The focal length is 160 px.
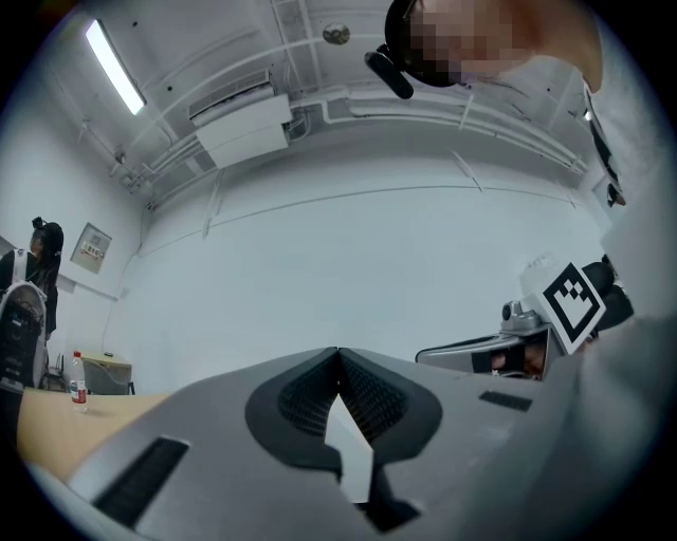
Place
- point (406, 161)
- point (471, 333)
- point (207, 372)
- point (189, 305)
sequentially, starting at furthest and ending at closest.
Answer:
point (406, 161), point (189, 305), point (207, 372), point (471, 333)

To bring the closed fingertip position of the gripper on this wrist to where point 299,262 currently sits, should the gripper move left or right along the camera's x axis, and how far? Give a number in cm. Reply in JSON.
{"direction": "left", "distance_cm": 25.2}

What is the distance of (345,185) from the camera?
4.178 ft

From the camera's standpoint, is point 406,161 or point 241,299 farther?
point 406,161

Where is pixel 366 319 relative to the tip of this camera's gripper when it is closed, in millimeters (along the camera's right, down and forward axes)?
(150, 214, 728)

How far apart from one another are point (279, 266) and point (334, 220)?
1.670 ft

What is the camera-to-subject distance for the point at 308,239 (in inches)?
43.00

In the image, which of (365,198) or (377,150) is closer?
(365,198)

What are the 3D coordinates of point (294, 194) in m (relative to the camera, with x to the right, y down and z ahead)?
(-0.374, -0.662, 1.299)

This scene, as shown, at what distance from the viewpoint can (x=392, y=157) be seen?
4.579 ft

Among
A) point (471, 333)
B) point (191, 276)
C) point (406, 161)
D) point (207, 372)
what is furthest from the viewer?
point (406, 161)

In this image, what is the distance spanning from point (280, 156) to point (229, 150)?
2.073 ft

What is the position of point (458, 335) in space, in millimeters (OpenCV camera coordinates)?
(674, 364, 731)

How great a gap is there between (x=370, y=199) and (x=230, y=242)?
1206 millimetres

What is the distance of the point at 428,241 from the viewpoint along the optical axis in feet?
3.188

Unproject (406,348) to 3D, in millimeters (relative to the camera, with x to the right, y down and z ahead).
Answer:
(363, 409, 752)

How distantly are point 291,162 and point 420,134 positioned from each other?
66.69 inches

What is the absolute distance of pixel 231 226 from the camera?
126.5 cm

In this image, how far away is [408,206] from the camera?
110.6cm

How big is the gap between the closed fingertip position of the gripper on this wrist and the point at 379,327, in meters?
0.779

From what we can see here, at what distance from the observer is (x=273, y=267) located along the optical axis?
103.7 centimetres

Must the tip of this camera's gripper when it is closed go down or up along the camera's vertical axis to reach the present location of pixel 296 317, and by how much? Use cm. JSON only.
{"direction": "down", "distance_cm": 21.9}

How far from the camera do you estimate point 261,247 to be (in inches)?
44.06

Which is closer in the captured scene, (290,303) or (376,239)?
(290,303)

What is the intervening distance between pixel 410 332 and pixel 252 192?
185.2 cm

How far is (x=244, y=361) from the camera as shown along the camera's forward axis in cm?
81.2

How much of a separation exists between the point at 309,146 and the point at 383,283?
1886mm
